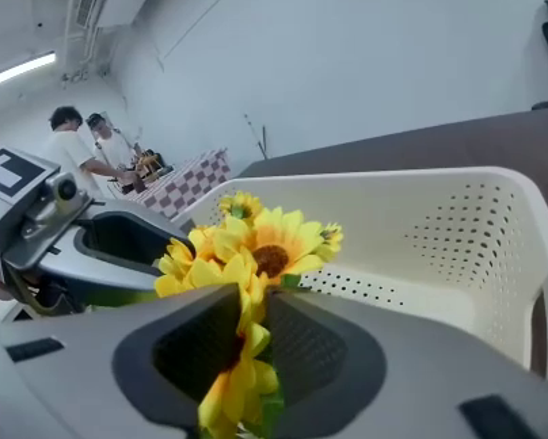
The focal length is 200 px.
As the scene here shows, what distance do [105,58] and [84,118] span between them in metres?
1.153

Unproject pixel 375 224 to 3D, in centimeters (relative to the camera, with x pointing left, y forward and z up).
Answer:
(-10.1, 19.8, -0.7)

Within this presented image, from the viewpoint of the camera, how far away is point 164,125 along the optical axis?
109.27 inches

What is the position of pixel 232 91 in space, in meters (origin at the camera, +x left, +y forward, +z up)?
(0.415, 1.823, 1.321)

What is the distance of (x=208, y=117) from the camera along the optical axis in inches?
87.61

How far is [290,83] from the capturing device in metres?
1.514

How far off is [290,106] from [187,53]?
4.556 feet

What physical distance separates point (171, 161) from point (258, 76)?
8.367 feet

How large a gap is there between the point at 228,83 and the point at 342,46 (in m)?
1.184

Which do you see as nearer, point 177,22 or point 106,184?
point 177,22

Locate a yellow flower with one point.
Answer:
(240,362)

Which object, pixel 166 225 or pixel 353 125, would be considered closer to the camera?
pixel 166 225

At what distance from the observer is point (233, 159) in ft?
8.245

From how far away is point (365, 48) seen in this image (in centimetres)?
107.0

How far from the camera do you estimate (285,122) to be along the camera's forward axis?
1811 millimetres

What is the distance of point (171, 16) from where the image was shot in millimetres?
1416

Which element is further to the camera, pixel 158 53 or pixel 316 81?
pixel 158 53

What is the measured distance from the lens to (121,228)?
0.163 m
